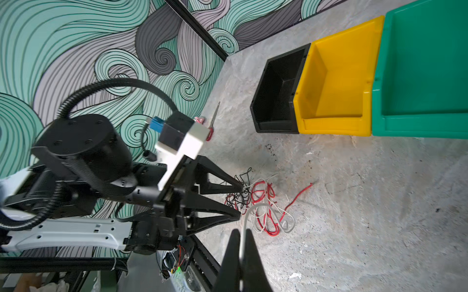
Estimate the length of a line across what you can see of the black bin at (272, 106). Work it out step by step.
True span ≈ 18.4 cm
Opposite edges: (272, 132), (283, 54)
Span in pixels = √((283 - 272)² + (132 - 54)²) = 79 px
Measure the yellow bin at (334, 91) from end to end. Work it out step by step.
True span ≈ 18.1 cm
Opposite edges: (330, 133), (342, 32)
Span in pixels = √((342 - 330)² + (133 - 32)²) = 102 px
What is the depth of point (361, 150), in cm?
27.9
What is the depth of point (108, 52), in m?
0.599
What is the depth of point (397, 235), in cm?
21.3
